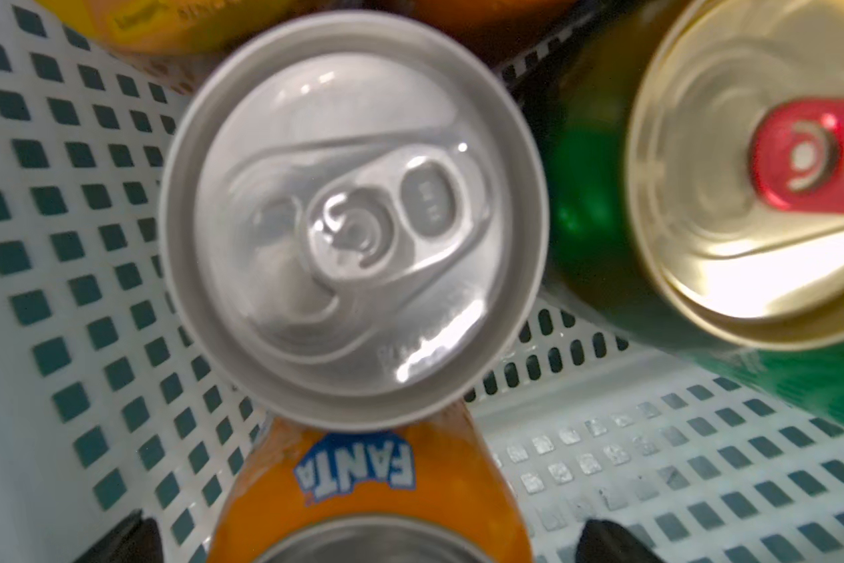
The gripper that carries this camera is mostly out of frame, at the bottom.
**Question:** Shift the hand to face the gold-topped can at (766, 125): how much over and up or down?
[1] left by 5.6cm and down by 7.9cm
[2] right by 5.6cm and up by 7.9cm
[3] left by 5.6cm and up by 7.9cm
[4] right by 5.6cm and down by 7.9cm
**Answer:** [2] right by 5.6cm and up by 7.9cm

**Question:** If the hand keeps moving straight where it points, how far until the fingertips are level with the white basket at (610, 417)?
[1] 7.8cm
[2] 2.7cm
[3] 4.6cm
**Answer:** [1] 7.8cm

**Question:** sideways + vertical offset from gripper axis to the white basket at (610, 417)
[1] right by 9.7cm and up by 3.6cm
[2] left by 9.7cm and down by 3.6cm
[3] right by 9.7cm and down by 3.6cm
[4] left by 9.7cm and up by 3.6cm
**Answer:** [3] right by 9.7cm and down by 3.6cm

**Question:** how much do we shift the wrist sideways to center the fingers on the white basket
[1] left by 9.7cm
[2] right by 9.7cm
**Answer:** [2] right by 9.7cm

